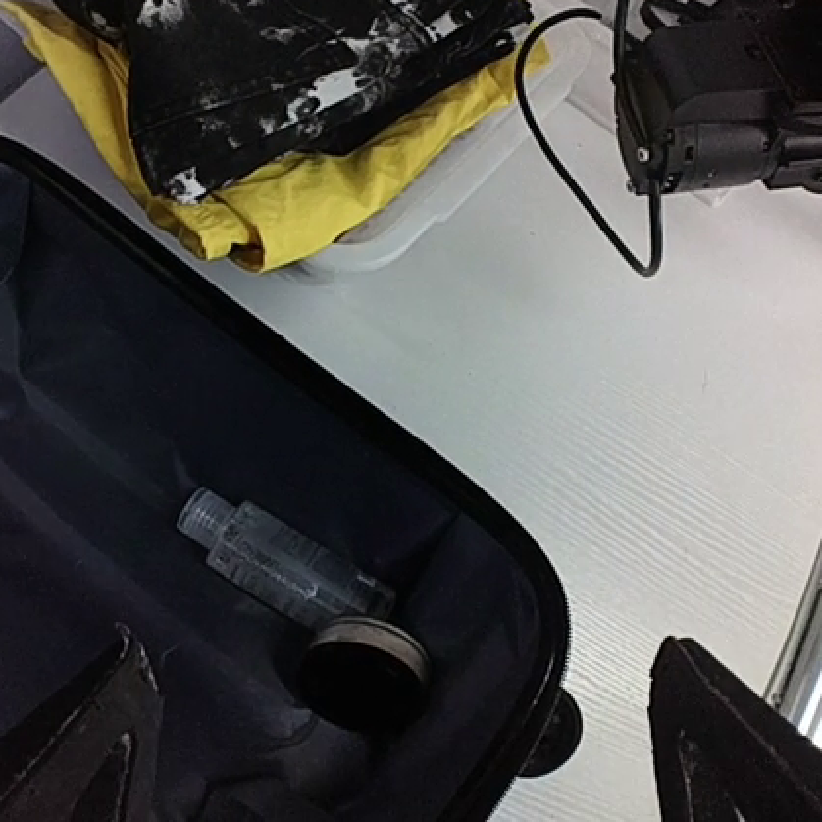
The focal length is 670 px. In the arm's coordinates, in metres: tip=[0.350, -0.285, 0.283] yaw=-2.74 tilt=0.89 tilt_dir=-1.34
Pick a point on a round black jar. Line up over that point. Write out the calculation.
Round black jar: at (365, 666)
Going straight down, the gripper lands at: (313, 642)
Gap right in the picture: about 0.024 m
Gap up in the picture: about -0.010 m
Picture right, in the arm's axes = (cos(yaw), sin(yaw)) = (cos(-2.74), sin(-2.74)) = (-0.920, -0.391)
Picture up, in the arm's axes = (-sin(yaw), cos(yaw)) = (0.391, -0.920)
Move = gap right * picture right + gap up * picture up = 0.024 * (-0.920, -0.391) + (-0.010) * (0.391, -0.920) = (-0.026, 0.000) m
Target = tip + move = (0.350, -0.285) + (-0.026, 0.000) = (0.324, -0.285) m
Length of the move = sqrt((-0.026)^2 + 0.000^2) = 0.026 m
Lined up to begin with (within 0.02 m)? 0.026 >= 0.02, so no
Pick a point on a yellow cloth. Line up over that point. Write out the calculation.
Yellow cloth: at (330, 185)
Going straight down, the gripper lands at: (313, 642)
Gap right in the picture: about -0.005 m, after correcting for the viewing angle (in raw pixels, the point is right of the landing spot)
Gap up in the picture: about 0.208 m
Picture right, in the arm's axes = (cos(yaw), sin(yaw)) = (cos(-2.74), sin(-2.74)) = (-0.920, -0.391)
Picture up, in the arm's axes = (-sin(yaw), cos(yaw)) = (0.391, -0.920)
Move = gap right * picture right + gap up * picture up = -0.005 * (-0.920, -0.391) + 0.208 * (0.391, -0.920) = (0.086, -0.189) m
Target = tip + move = (0.350, -0.285) + (0.086, -0.189) = (0.436, -0.474) m
Length of the move = sqrt(0.086^2 + (-0.189)^2) = 0.208 m
Lined up to begin with (within 0.02 m)? 0.208 >= 0.02, so no
